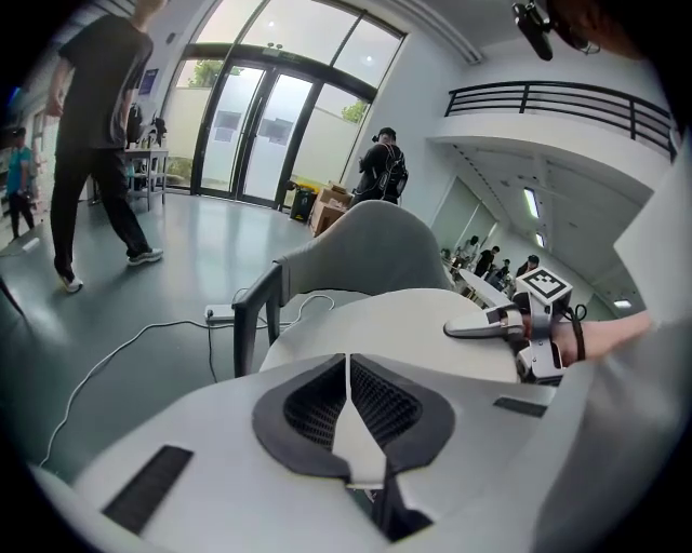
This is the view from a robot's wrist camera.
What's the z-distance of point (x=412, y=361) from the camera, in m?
Around 0.180 m.

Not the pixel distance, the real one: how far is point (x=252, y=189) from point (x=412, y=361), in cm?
Around 324.6 cm.

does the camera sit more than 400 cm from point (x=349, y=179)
No.

